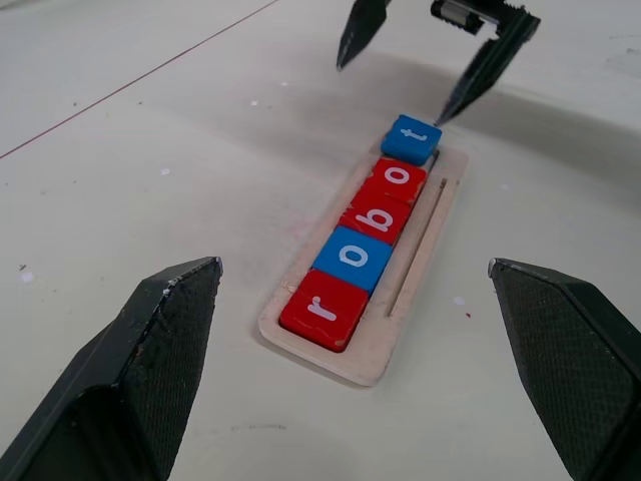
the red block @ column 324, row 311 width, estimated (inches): 1.2
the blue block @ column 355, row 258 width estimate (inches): 1.3
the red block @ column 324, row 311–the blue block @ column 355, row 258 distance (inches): 1.3
